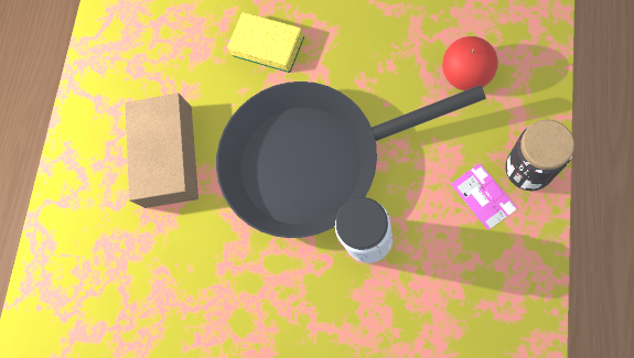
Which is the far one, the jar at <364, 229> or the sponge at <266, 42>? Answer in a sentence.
Comparing the sponge at <266, 42> and the jar at <364, 229>, the more distant object is the sponge.
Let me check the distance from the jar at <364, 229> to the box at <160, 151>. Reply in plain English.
Straight-line distance, the jar at <364, 229> to the box at <160, 151>: 13.7 inches.
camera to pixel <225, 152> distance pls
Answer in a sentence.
Relative to the camera, pixel <225, 152> sits at a depth of 35.8 inches.
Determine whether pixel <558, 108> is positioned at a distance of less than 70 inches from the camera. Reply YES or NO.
YES
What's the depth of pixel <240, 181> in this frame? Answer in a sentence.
The camera is separated from pixel <240, 181> by 36.3 inches.
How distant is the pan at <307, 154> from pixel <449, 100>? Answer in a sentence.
The distance from pixel <449, 100> to the pan at <307, 154> is 9.0 inches.
